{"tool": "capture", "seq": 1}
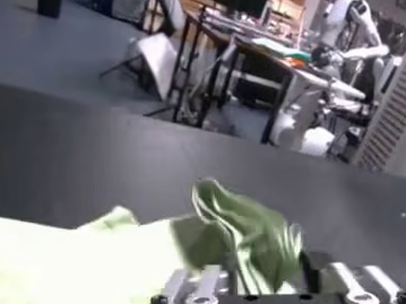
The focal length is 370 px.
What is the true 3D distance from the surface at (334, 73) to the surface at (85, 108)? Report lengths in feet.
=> 8 feet
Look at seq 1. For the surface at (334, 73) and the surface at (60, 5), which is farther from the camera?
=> The surface at (60, 5)
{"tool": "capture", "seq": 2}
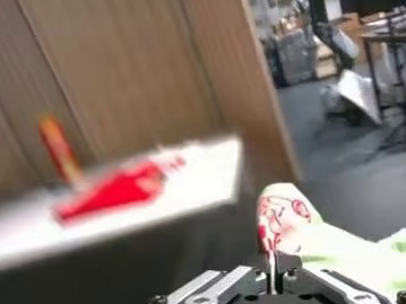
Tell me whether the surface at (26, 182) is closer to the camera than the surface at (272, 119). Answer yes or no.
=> No
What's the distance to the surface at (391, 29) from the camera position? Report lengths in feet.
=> 7 feet
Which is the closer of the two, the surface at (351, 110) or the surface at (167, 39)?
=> The surface at (167, 39)
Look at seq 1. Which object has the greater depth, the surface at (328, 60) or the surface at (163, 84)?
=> The surface at (163, 84)
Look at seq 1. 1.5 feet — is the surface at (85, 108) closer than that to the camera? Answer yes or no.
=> No
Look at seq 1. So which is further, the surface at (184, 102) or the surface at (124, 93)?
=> The surface at (124, 93)
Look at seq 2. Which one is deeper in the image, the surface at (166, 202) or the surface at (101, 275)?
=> The surface at (166, 202)
